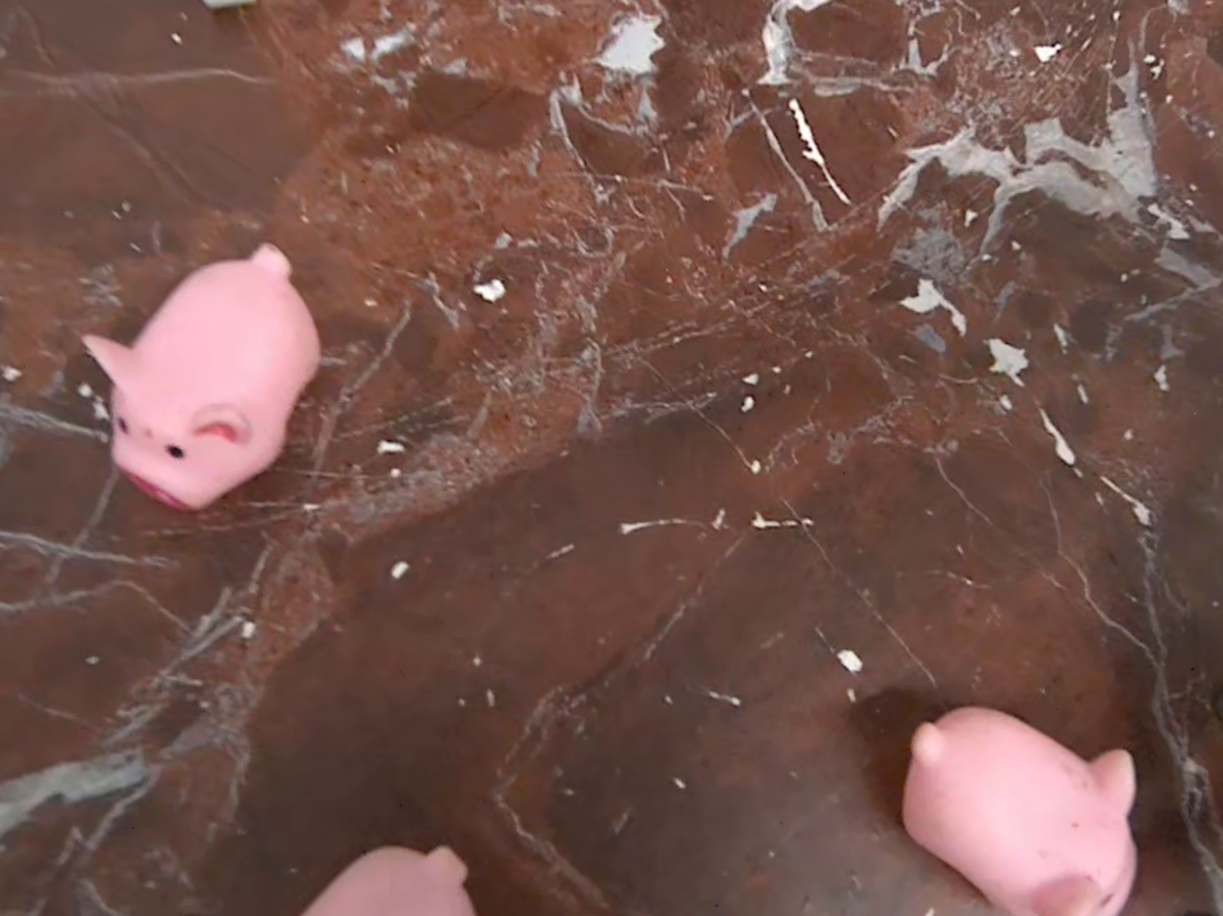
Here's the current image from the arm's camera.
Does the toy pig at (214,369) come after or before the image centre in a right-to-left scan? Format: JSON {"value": "after"}
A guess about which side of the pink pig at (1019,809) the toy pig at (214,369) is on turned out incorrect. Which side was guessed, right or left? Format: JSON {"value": "right"}
